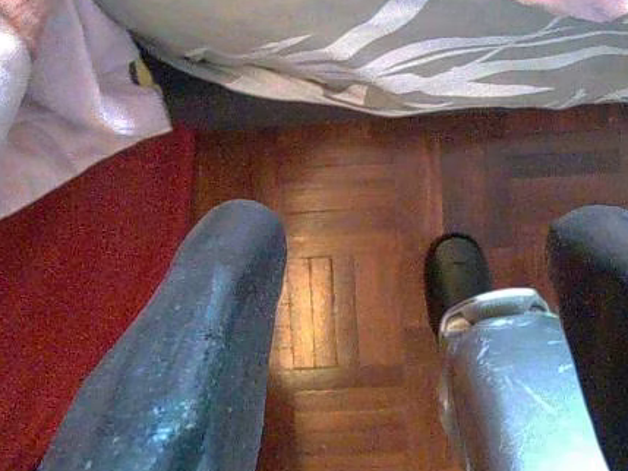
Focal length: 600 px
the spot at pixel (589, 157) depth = 626 mm
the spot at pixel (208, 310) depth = 68 mm
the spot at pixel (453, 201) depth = 651 mm
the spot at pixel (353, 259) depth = 673 mm
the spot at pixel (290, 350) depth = 695 mm
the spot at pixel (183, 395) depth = 60 mm
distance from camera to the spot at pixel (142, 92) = 338 mm
